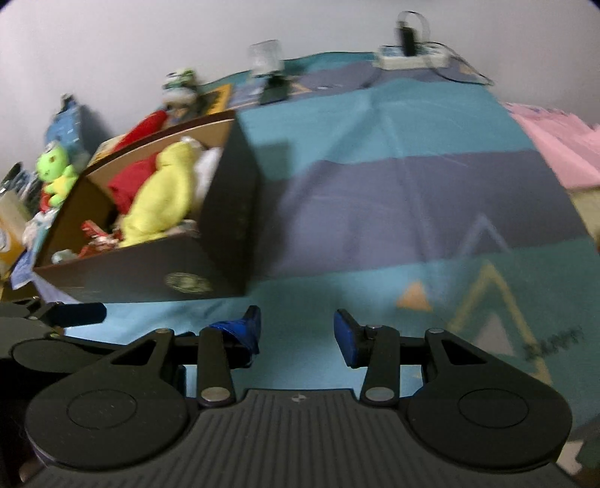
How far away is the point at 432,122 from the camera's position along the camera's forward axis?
0.367m

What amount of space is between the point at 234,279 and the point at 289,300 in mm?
56

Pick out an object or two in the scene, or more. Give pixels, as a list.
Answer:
- green frog plush toy [54, 175]

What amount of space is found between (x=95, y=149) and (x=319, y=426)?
1.075 metres

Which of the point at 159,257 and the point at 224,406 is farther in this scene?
the point at 159,257

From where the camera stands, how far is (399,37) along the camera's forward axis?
0.442 meters

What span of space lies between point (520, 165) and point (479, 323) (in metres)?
0.243

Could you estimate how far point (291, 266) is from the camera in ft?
0.936

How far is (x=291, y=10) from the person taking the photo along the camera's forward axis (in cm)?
46.2

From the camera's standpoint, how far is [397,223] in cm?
28.4

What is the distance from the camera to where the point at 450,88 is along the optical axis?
412 millimetres

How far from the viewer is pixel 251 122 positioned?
1.592ft

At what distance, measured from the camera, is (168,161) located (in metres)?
0.288

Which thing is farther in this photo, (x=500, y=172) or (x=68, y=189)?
(x=68, y=189)

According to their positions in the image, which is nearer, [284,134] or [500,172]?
[500,172]

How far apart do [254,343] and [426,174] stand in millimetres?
298

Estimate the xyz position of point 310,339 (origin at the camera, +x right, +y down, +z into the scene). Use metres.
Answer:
(0.009, 0.082, 0.238)

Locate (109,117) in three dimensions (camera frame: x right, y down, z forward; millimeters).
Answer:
(-603, -406, 658)
